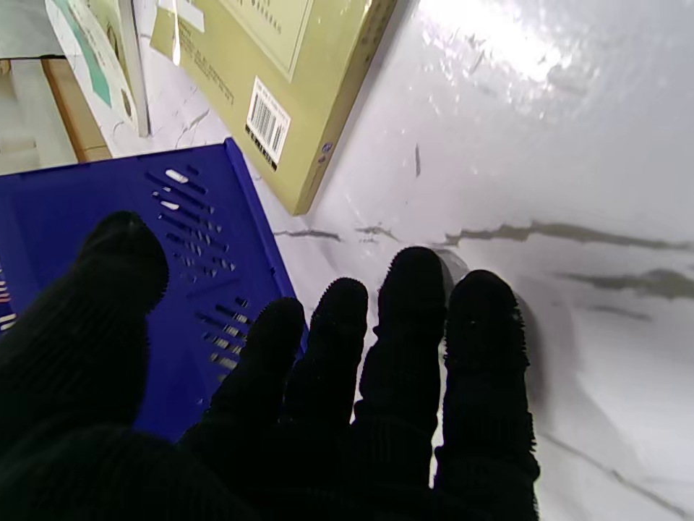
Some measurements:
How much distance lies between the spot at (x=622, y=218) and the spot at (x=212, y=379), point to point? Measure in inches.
6.5 inches

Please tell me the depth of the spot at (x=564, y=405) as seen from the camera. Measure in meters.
0.113 meters

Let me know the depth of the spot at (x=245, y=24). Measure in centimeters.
16.5 centimeters

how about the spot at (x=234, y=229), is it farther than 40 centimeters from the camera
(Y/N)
N

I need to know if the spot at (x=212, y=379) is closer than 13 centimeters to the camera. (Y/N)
N

